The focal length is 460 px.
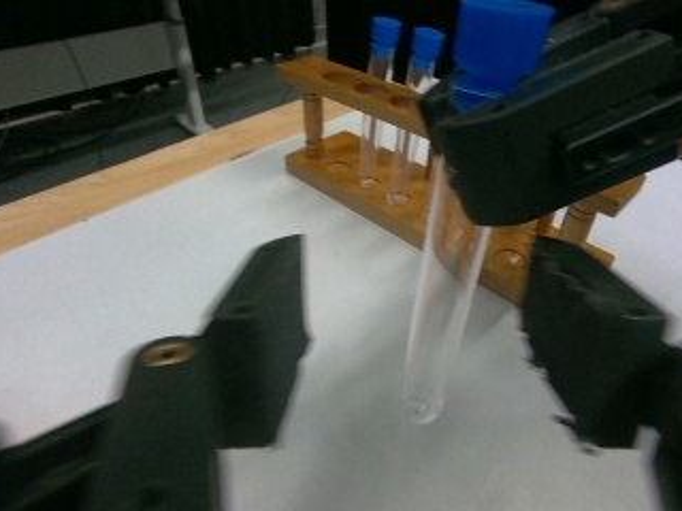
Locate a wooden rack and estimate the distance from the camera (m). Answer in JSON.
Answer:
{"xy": [348, 173], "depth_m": 0.349}

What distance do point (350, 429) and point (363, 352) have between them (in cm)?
4.3

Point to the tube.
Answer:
[444,309]

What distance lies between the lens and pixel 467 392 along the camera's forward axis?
22.1cm

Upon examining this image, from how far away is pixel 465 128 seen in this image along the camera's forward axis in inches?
3.04

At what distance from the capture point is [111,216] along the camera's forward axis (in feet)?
1.104

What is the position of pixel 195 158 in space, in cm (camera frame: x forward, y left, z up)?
(44.0, 13.5, 9.0)

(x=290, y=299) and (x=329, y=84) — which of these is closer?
(x=290, y=299)

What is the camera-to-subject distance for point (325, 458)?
19.9 cm

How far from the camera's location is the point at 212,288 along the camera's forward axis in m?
0.281

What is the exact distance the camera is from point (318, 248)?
12.12 inches

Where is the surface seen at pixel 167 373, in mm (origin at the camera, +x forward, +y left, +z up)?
(67, 24, -17)

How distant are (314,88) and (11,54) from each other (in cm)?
146.4

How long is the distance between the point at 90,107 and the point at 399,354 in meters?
2.116

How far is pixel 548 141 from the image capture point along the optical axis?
0.076 meters

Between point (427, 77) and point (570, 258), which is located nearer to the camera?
point (570, 258)

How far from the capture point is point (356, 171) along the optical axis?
0.353m

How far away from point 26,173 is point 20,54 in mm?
386

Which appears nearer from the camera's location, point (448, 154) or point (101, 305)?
point (448, 154)
